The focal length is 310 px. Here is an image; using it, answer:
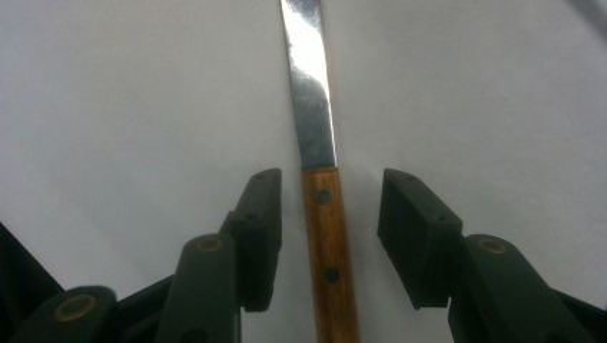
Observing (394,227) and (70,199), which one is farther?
(70,199)

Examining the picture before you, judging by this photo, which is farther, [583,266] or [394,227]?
[583,266]

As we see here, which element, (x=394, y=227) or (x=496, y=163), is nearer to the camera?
(x=394, y=227)

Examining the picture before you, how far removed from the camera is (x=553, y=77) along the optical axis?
0.379 ft

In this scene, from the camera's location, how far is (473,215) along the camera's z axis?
11.8 cm

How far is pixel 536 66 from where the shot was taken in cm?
11.6

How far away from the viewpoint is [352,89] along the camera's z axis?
0.119 m

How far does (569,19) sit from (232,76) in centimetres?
12.7

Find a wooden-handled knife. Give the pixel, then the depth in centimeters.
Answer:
(324, 236), 11.2 centimeters

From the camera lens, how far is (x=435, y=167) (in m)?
0.119

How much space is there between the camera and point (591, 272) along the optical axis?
11.7 cm

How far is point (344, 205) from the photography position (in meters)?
0.121

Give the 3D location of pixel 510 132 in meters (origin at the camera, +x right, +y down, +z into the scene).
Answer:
(0.078, -0.015, 0.117)

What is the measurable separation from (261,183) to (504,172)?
9.3 centimetres

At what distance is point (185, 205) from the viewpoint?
12.3 cm

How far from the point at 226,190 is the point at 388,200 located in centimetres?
6.4

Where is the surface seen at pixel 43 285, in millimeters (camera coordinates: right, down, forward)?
(-105, 46, 125)

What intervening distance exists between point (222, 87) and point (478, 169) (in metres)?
0.103
